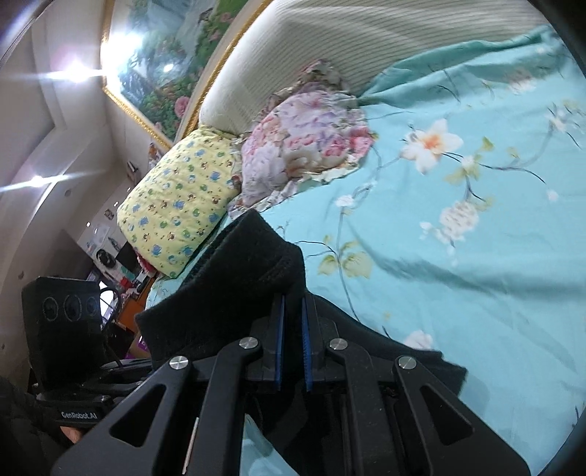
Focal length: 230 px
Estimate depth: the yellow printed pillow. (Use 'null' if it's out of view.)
671 mm.

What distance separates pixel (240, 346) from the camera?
80 mm.

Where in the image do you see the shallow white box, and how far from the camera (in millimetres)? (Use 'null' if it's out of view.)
null

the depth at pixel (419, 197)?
234 mm.

